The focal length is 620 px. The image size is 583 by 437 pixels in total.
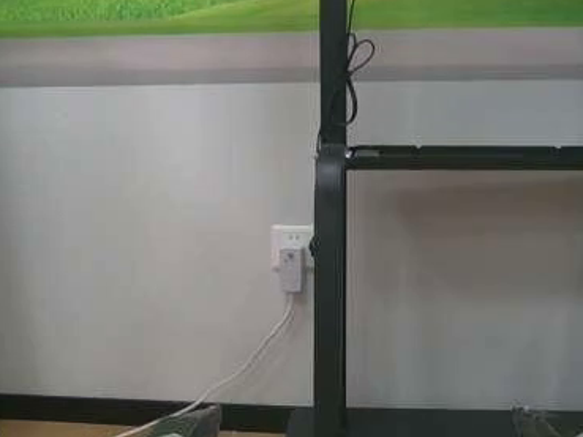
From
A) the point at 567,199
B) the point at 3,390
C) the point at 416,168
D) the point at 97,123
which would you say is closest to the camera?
the point at 416,168

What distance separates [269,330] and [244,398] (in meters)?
0.160

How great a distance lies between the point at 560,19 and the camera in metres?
1.021

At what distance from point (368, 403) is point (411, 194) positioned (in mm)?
422

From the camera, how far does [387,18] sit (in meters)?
1.068

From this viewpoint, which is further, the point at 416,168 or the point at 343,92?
the point at 343,92

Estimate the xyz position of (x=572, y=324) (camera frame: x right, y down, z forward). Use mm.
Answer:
(526, 197, 1102)

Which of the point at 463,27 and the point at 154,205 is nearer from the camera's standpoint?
the point at 463,27

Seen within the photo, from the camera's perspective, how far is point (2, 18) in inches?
46.35

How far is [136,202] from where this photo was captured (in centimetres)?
120.1

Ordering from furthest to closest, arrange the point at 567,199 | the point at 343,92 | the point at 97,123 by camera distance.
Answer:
the point at 97,123, the point at 567,199, the point at 343,92

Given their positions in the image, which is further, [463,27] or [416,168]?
[463,27]

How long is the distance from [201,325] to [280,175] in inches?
13.41

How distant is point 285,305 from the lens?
1189 mm

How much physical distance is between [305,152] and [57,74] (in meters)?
0.473

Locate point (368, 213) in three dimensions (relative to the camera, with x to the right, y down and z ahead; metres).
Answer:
(0.143, -0.008, 1.130)

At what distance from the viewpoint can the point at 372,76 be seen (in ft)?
3.578

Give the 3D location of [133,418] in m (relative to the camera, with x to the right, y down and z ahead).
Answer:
(-0.327, 0.417, 1.271)

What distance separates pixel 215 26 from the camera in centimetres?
111.7

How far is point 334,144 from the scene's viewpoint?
952mm

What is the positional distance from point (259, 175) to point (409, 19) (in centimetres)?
37.6

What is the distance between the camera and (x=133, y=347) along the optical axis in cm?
126.0

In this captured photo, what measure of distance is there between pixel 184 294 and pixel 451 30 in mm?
689
